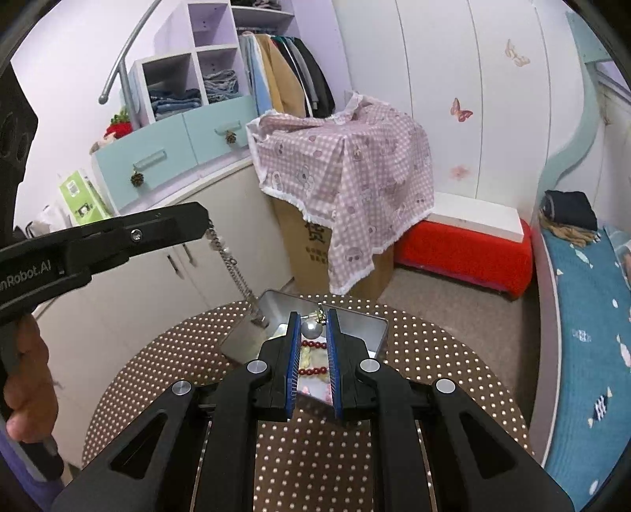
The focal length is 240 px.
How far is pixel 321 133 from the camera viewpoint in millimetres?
755

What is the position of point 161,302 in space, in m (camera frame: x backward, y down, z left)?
(-0.770, 0.146, 0.552)

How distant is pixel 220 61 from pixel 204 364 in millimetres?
1301

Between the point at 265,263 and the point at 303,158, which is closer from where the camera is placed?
the point at 303,158

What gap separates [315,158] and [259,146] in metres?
0.305

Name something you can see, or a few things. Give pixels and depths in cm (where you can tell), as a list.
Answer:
- pink checked cloth (347,177): 72.2 cm
- red bench (464,253): 103.4 cm
- round brown polka-dot table (434,355): 23.6 cm
- red bead bracelet (313,345)
- blue bed (583,335)
- silver chain (233,264)

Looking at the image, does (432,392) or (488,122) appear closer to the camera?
(432,392)

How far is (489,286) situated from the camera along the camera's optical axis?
3.388 ft

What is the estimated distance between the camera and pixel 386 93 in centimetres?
107.8

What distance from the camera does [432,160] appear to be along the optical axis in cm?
117.9

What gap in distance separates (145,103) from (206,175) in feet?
1.370

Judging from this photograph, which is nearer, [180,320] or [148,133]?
[148,133]

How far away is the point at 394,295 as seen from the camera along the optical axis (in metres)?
1.242

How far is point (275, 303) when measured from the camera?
28.4cm

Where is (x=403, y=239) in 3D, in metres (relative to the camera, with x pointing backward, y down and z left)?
(-1.212, -0.120, -0.484)

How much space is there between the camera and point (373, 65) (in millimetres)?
1000

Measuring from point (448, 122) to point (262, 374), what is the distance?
4.657ft

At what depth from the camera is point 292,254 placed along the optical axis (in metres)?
1.241
